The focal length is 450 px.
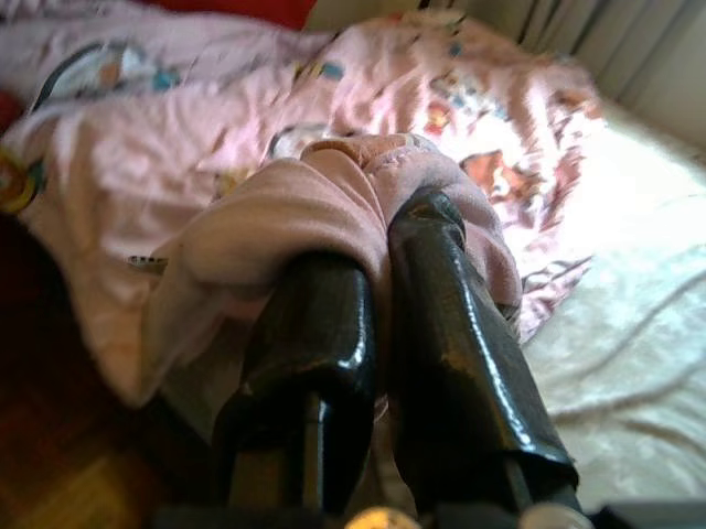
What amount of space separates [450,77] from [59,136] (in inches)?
32.55

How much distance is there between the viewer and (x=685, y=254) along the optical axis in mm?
799

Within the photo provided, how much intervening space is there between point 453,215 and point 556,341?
0.56 meters

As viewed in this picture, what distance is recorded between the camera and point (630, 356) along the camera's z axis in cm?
58.4

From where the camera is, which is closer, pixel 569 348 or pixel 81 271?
pixel 81 271

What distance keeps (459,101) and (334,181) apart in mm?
968

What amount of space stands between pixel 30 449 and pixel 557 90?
141.3cm

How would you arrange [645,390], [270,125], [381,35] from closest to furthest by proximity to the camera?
1. [645,390]
2. [270,125]
3. [381,35]

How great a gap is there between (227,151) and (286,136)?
0.11 metres

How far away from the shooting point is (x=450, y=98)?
3.164ft

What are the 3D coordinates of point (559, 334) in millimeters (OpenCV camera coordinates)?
(270, 102, 583)

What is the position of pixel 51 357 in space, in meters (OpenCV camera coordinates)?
(-0.589, 0.195, 0.851)

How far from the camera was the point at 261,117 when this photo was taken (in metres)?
0.69

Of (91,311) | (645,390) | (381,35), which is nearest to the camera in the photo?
(91,311)

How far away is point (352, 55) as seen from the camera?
90.1 centimetres

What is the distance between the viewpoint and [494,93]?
42.71 inches

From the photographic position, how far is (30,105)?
0.55 metres

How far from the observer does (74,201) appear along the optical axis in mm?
507

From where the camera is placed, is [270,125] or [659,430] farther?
[270,125]

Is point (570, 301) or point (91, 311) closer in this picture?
point (91, 311)

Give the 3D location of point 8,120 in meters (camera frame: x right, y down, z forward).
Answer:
(-0.440, -0.173, 0.559)

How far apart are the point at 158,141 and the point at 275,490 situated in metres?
0.59

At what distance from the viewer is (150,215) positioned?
0.49 m
